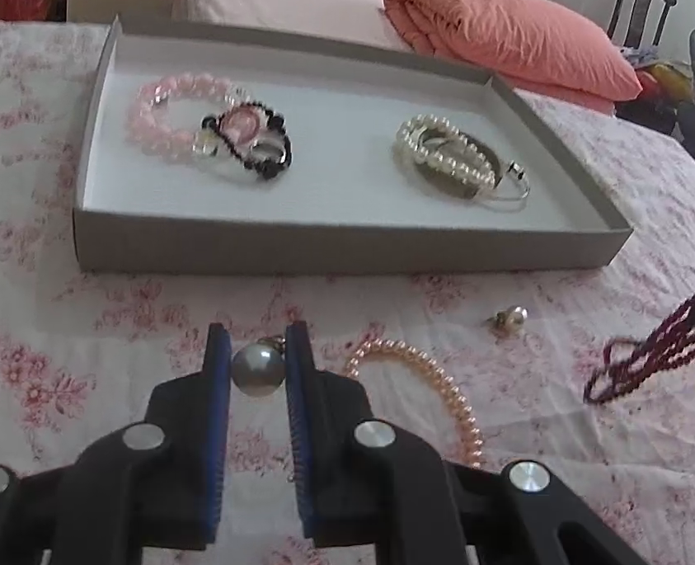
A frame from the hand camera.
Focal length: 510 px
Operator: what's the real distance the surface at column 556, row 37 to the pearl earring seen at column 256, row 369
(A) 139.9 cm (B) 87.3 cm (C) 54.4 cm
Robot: A
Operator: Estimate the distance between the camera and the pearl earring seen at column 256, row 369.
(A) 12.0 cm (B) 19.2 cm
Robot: A
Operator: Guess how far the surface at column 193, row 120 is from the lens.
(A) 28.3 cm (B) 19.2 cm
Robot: A
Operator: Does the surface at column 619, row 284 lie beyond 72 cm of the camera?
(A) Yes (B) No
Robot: B
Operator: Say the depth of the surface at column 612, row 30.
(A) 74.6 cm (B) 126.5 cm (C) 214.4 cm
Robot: C
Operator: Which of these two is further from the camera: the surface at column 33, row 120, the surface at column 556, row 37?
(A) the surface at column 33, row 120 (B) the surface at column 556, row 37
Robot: B
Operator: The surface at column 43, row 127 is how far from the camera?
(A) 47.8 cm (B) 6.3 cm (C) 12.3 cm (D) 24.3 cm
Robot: D
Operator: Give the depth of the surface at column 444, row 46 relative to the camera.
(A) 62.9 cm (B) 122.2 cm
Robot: B
